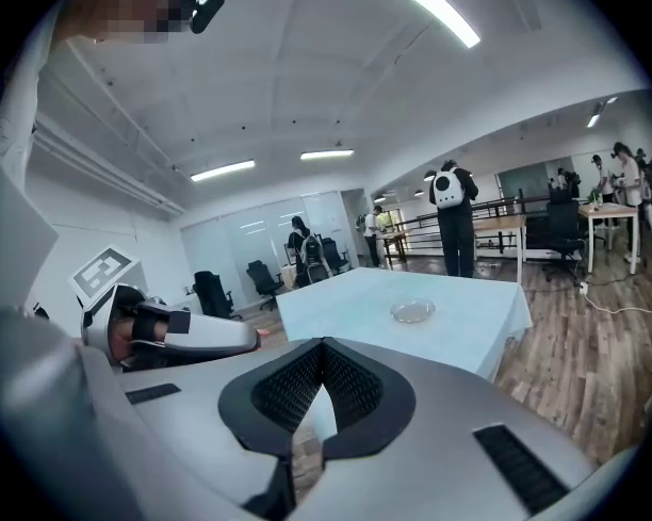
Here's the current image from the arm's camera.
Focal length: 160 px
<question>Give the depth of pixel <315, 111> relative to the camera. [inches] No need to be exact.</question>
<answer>99</answer>
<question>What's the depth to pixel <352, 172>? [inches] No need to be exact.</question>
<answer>173</answer>
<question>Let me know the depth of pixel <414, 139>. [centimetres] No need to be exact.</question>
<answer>266</answer>
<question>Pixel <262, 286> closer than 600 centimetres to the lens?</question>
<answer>yes</answer>
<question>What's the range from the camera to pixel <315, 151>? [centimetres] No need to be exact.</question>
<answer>286</answer>
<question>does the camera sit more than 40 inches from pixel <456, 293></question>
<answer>no</answer>
